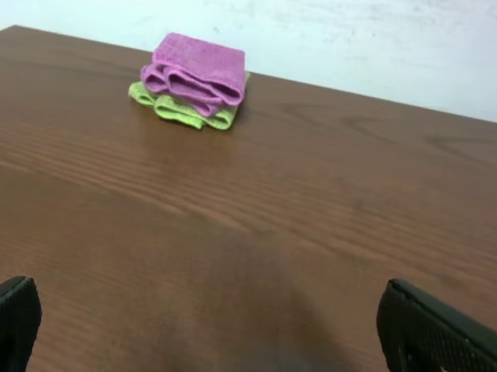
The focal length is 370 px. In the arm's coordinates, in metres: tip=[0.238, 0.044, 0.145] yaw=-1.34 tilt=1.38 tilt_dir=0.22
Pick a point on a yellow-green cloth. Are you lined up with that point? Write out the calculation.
Yellow-green cloth: pixel (171, 108)
Where the gripper would land if lowered vertically: below the image
Error right in the image ≈ -0.029 m
Error up in the image ≈ 0.339 m
Image right, in the arm's axes = (cos(yaw), sin(yaw)) = (cos(-1.34), sin(-1.34)) = (0.229, -0.973)
Image up, in the arm's axes = (-sin(yaw), cos(yaw)) = (0.973, 0.229)
Move = error right · image right + error up · image up = -0.029 · (0.229, -0.973) + 0.339 · (0.973, 0.229) = (0.323, 0.106) m
New position = tip + move = (0.238, 0.044) + (0.323, 0.106) = (0.561, 0.150) m
Distance to move = √(0.323² + 0.106²) = 0.340 m
Lined up (within 0.02 m)? 0.340 ≥ 0.02, so no
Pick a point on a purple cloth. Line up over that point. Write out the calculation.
Purple cloth: pixel (197, 73)
Where the gripper would land if lowered vertically: below the image
Error right in the image ≈ -0.004 m
Error up in the image ≈ 0.342 m
Image right, in the arm's axes = (cos(yaw), sin(yaw)) = (cos(-1.34), sin(-1.34)) = (0.229, -0.973)
Image up, in the arm's axes = (-sin(yaw), cos(yaw)) = (0.973, 0.229)
Move = error right · image right + error up · image up = -0.004 · (0.229, -0.973) + 0.342 · (0.973, 0.229) = (0.332, 0.082) m
New position = tip + move = (0.238, 0.044) + (0.332, 0.082) = (0.570, 0.126) m
Distance to move = √(0.332² + 0.082²) = 0.342 m
Lined up before the move (within 0.02 m)? 0.342 ≥ 0.02, so no
